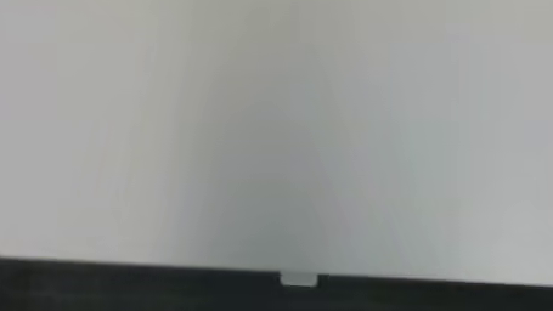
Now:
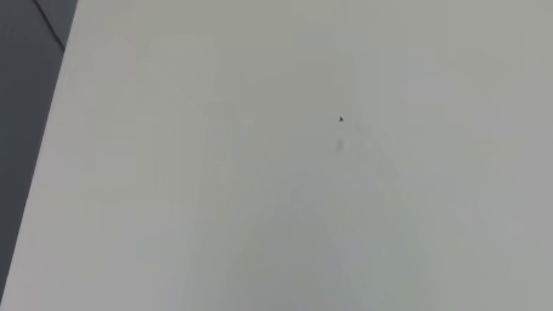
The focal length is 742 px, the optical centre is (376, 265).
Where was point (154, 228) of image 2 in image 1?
[115, 35]
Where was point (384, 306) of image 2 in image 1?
[384, 134]
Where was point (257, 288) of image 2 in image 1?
[239, 111]
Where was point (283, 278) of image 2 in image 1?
[269, 100]
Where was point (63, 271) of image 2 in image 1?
[18, 88]
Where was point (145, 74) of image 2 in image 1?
out of view
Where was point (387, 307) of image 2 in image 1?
[387, 136]
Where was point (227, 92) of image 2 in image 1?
out of view
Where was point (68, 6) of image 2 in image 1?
out of view
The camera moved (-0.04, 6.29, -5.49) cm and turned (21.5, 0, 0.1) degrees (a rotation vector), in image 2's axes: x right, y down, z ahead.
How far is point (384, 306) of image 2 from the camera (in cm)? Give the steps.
Same point in image 1: (384, 134)
Lens distortion: small
Corrected for the turn = (384, 134) rotated by (-21.5, 0, -0.1) degrees = (384, 416)
Parallax in y = 416 − 306 = 110 px
Pixels from centre = 416 − 265 = 151 px
Depth = (focal length × move down − pixels from centre × move ahead) / parallax = (742 × 6.29 − 151 × (-5.49)) / 110 = (4667.18 − (-828.99)) / 110 = 5496.17 / 110 = 50.0 cm
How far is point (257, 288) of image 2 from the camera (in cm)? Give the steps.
Same point in image 1: (239, 111)
Lens distortion: small
Corrected for the turn = (239, 111) rotated by (-21.5, 0, -0.1) degrees = (240, 393)
Parallax in y = 393 − 288 = 105 px
Pixels from centre = 393 − 265 = 128 px
Depth = (focal length × move down − pixels from centre × move ahead) / parallax = (742 × 6.29 − 128 × (-5.49)) / 105 = (4667.18 − (-702.72)) / 105 = 5369.9 / 105 = 51.1 cm
